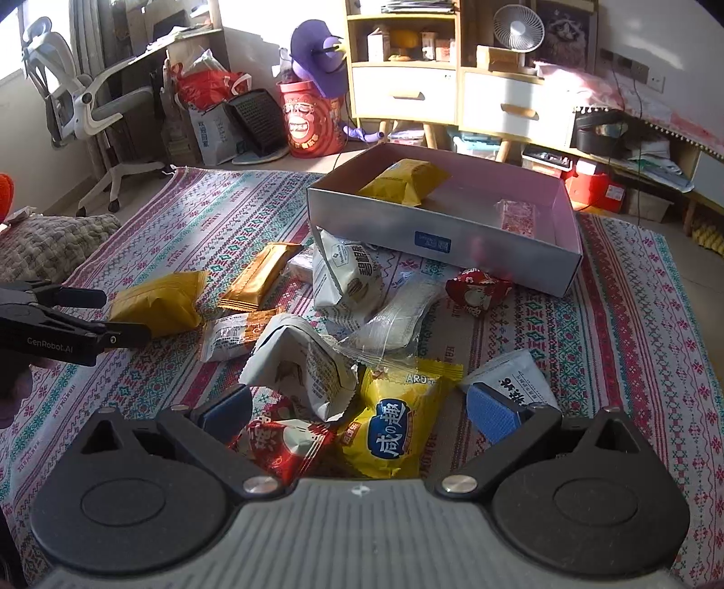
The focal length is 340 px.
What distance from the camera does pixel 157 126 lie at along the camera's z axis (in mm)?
1298

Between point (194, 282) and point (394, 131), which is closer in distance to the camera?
point (194, 282)

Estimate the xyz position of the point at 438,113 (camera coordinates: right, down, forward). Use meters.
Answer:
(0.252, -0.630, 0.933)

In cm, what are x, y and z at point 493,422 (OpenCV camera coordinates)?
(4.5, 3.8, 10.2)

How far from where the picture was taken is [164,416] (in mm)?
76

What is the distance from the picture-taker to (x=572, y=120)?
759 mm

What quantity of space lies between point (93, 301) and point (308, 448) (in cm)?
24.5

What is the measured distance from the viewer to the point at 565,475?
51 mm

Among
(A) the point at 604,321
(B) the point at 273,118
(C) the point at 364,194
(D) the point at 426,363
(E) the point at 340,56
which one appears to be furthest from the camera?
(B) the point at 273,118

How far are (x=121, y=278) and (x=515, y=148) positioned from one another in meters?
1.144

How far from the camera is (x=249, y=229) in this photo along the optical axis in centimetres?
35.5

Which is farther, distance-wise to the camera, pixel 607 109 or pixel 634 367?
pixel 607 109

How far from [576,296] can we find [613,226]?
17.4cm

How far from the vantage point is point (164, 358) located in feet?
0.776

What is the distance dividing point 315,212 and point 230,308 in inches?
4.45

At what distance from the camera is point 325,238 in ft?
0.753

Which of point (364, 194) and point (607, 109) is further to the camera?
point (607, 109)

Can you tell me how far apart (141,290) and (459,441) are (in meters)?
0.261

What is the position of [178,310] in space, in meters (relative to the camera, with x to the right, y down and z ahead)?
(-0.141, 0.001, 0.234)

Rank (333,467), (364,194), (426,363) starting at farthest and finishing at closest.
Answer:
1. (364,194)
2. (426,363)
3. (333,467)

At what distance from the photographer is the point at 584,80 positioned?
0.674 metres

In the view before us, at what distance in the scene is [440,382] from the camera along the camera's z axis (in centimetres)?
17.8

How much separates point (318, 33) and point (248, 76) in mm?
438
